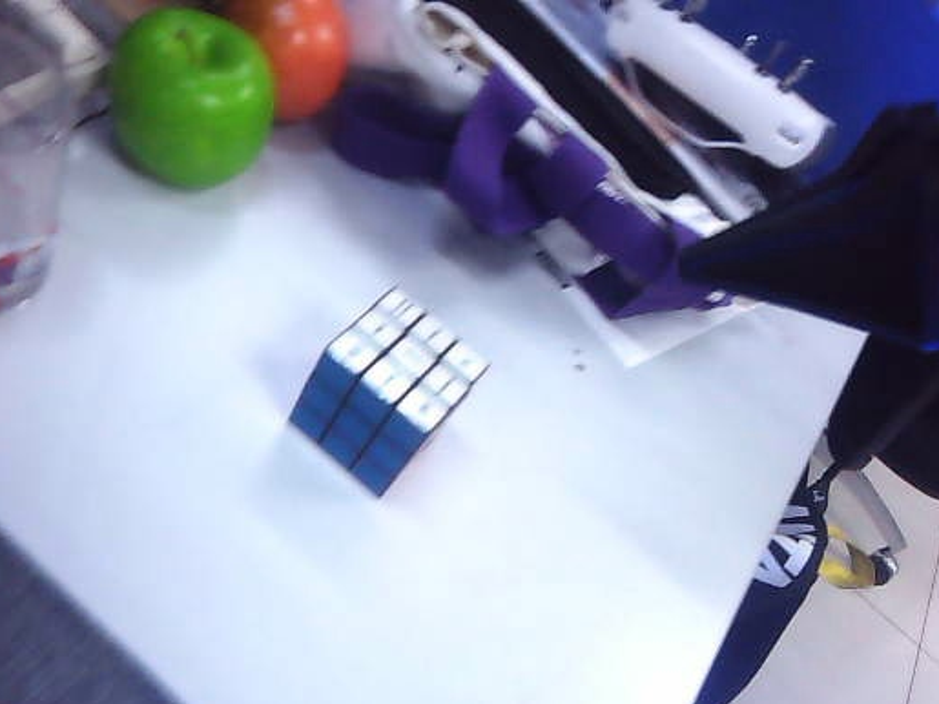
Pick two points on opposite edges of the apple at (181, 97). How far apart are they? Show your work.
True size ≈ 7.6 cm
Edges: (112, 97), (274, 97)
Size in the image = 274 - 112 = 162 px
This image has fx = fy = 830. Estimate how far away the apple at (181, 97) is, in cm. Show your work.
Depth = focal length · true size / size in the image = 830 · 7.6 / 162 = 38.9 cm
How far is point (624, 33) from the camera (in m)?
0.592
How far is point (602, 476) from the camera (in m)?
0.446
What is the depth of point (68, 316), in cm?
36.3
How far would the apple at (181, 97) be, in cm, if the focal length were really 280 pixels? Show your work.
Depth = focal length · true size / size in the image = 280 · 7.6 / 162 = 13.1 cm
